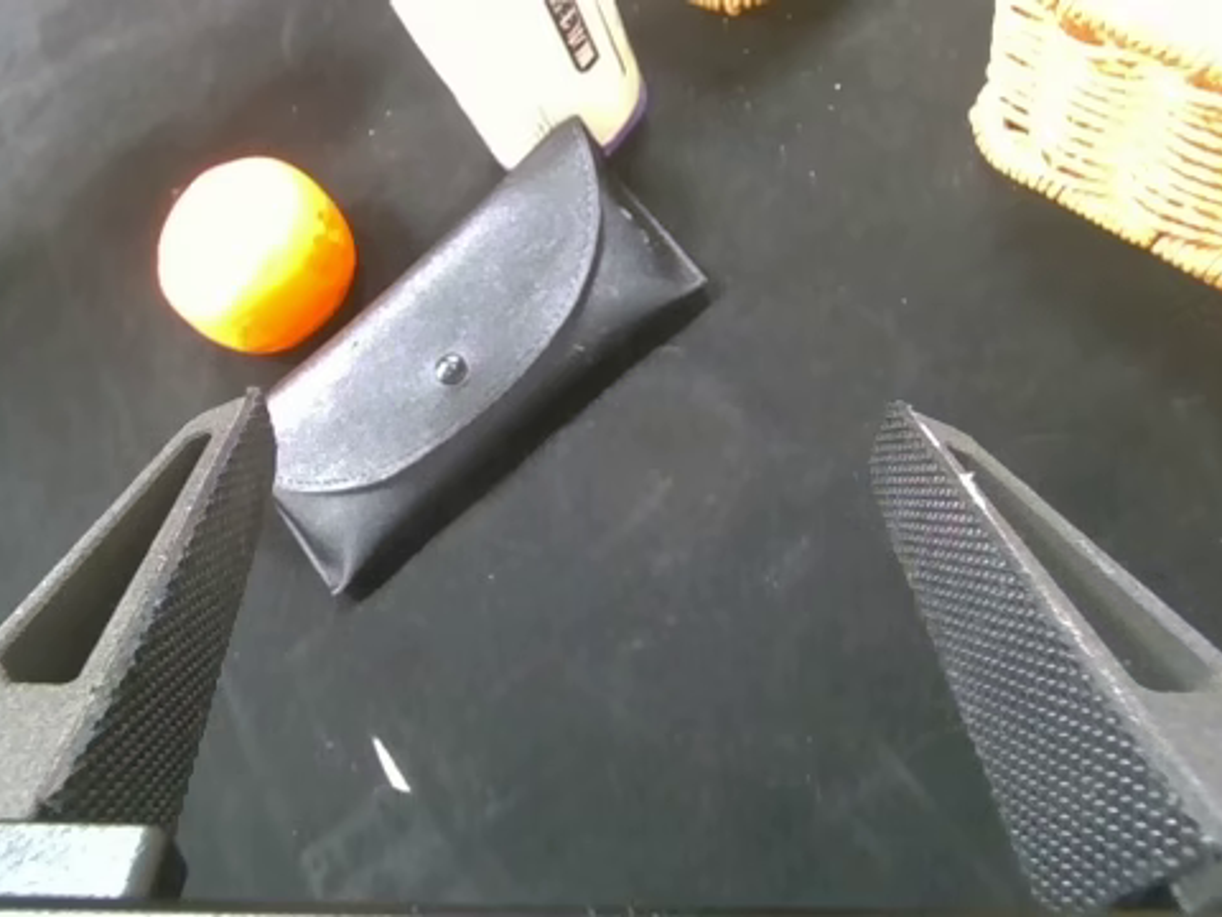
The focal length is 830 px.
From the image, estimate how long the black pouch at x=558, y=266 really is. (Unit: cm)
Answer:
It comes to about 15.7 cm.
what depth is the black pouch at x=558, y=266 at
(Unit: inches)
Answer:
Estimated at 10.3 in.
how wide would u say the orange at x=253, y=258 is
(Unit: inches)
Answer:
roughly 2.9 in
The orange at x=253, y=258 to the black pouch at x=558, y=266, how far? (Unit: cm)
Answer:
The distance is about 11.8 cm.
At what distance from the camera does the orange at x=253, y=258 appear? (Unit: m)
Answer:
It's about 0.303 m away.
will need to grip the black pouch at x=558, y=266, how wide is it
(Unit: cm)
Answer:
About 6.4 cm across.
